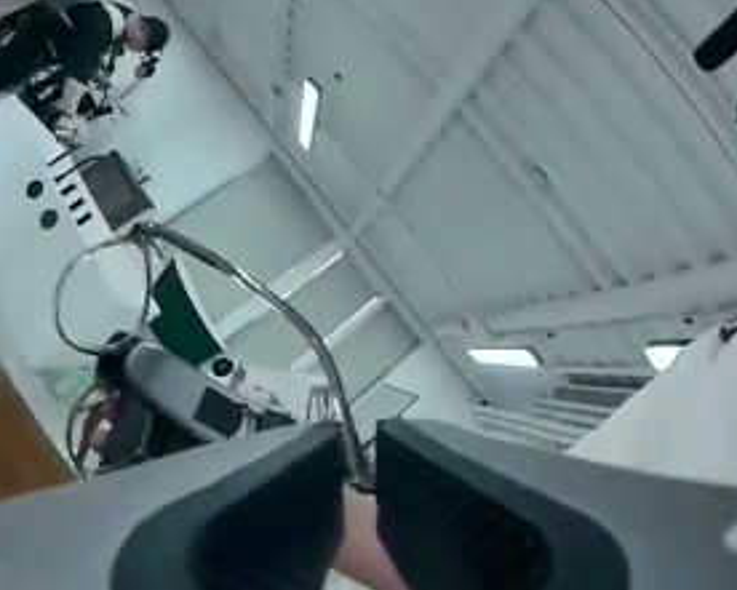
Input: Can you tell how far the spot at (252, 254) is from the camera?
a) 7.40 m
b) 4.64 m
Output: b)
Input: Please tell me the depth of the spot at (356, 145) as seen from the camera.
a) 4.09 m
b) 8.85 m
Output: a)
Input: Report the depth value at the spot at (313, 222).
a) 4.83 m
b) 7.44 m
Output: a)
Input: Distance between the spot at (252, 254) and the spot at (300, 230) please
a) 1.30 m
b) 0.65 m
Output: b)
